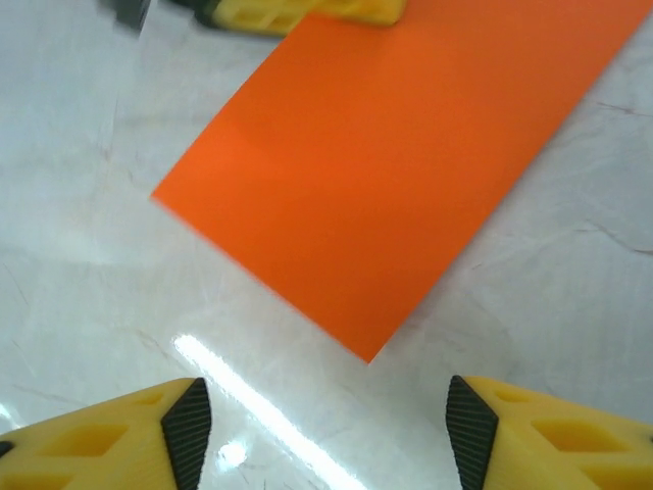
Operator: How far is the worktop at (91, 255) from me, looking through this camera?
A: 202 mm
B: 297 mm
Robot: A: 202 mm
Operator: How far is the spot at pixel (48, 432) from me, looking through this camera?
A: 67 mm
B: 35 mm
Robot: A: 67 mm
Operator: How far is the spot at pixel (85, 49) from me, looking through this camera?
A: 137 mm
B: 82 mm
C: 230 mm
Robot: C: 230 mm
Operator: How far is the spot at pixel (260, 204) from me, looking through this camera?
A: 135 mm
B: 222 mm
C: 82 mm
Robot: A: 135 mm
